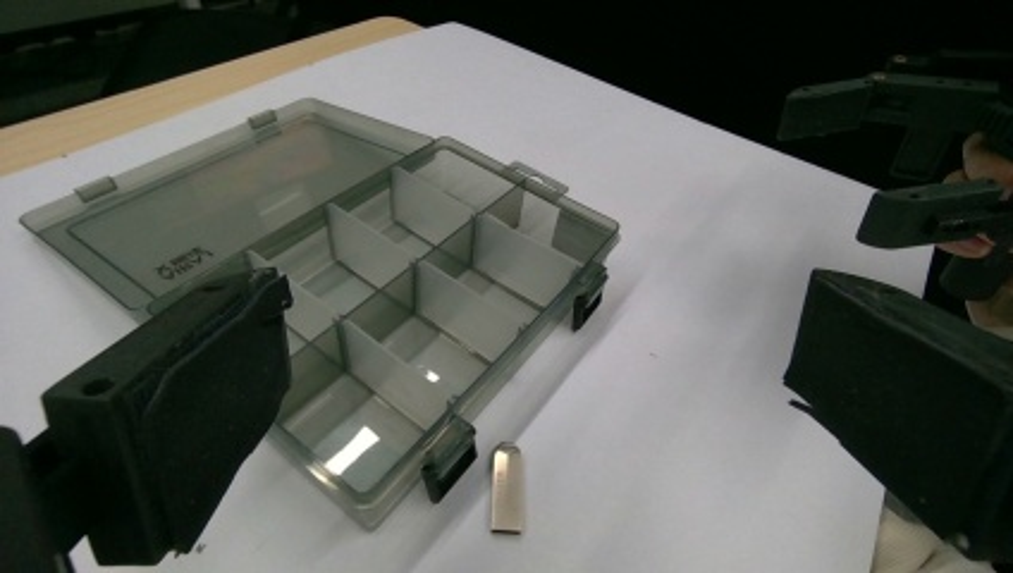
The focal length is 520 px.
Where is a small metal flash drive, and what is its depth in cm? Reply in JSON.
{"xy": [507, 464], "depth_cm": 22.6}
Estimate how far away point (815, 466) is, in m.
0.247
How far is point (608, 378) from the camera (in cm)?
26.8
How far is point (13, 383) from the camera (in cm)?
22.8
